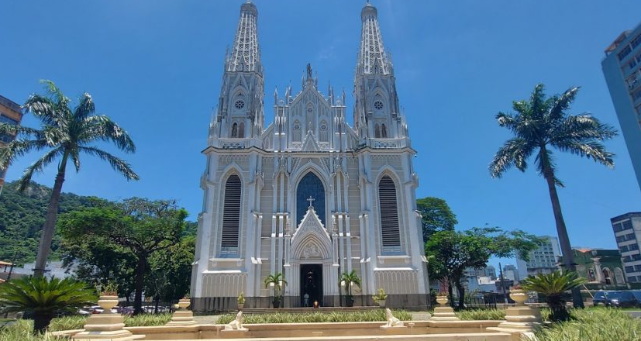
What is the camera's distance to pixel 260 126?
3291 centimetres

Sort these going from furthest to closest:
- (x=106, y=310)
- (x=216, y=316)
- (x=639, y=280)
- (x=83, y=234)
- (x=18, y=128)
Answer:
(x=639, y=280) → (x=83, y=234) → (x=216, y=316) → (x=18, y=128) → (x=106, y=310)

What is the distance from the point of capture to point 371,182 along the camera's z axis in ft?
101

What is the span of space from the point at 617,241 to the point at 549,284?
240 ft

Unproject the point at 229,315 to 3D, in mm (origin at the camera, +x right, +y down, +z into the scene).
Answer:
(-4752, 7493, 19683)

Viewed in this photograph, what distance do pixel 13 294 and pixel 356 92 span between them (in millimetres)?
32279

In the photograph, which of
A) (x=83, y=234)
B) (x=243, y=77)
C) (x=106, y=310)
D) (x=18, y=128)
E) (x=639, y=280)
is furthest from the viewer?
(x=639, y=280)

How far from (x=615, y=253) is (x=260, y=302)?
7084cm

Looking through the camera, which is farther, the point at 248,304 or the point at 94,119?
the point at 248,304

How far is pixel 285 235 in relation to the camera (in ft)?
94.8

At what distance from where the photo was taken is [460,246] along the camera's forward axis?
34.5 m

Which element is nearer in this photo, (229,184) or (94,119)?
(94,119)

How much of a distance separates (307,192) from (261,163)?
4411 millimetres

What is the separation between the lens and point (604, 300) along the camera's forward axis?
29.3 m

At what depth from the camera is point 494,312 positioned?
13613 mm

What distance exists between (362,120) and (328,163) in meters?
5.65

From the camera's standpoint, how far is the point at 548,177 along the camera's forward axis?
72.2ft

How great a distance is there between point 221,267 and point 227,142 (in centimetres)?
1037

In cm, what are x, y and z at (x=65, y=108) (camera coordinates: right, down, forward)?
(-1366, -330, 2034)

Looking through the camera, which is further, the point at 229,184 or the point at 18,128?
the point at 229,184

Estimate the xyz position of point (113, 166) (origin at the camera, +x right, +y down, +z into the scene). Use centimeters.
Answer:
(-1192, -25, 2186)

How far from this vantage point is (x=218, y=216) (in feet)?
95.6

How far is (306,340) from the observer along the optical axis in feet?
22.3
